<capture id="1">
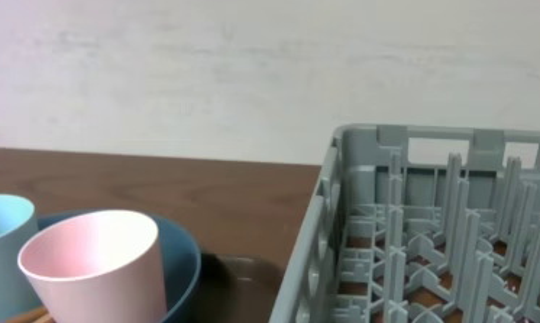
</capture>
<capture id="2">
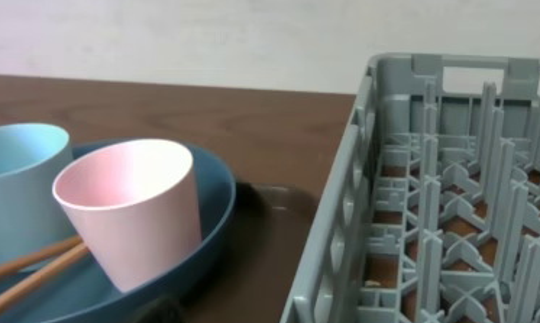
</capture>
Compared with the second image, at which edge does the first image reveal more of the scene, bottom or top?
top
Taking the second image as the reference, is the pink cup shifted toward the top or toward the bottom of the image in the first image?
toward the bottom
